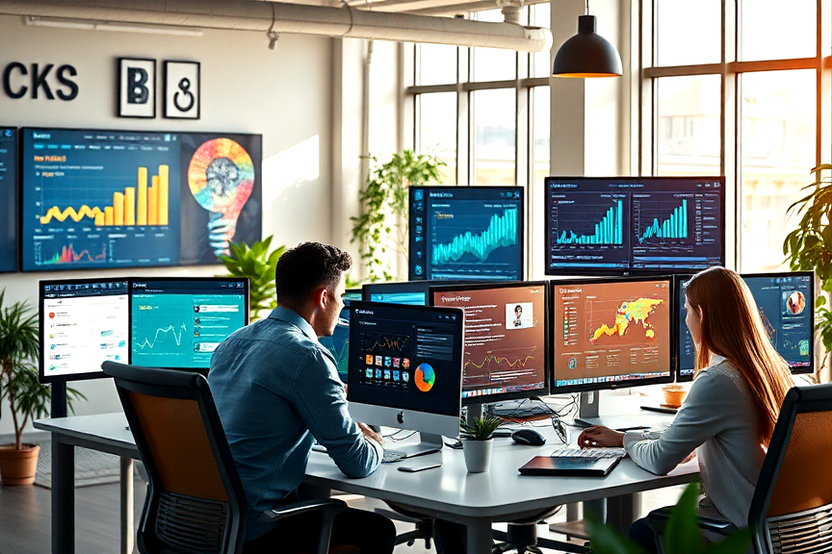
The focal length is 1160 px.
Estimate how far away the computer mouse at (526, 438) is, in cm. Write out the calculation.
Opposite edges: (511, 434), (545, 439)
Actual size ~ 11.6 cm
Apparent size = sqrt((545 - 511)**2 + (439 - 434)**2) = 34 px
Depth = focal length * actual size / apparent size = 1160 * 11.6 / 34 = 395.8 cm
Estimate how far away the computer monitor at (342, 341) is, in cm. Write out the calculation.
Opposite edges: (360, 289), (344, 382)
Actual size ~ 36.1 cm
Apparent size = sqrt((360 - 344)**2 + (382 - 289)**2) = 94 px
Depth = focal length * actual size / apparent size = 1160 * 36.1 / 94 = 445.5 cm
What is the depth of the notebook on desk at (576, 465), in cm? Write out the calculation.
Opposite edges: (521, 466), (615, 466)
Actual size ~ 27.8 cm
Apparent size = 615 - 521 = 94 px
Depth = focal length * actual size / apparent size = 1160 * 27.8 / 94 = 343.1 cm
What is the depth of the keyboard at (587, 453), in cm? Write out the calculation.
Opposite edges: (552, 451), (626, 453)
Actual size ~ 23.1 cm
Apparent size = sqrt((626 - 552)**2 + (453 - 451)**2) = 74 px
Depth = focal length * actual size / apparent size = 1160 * 23.1 / 74 = 362.1 cm
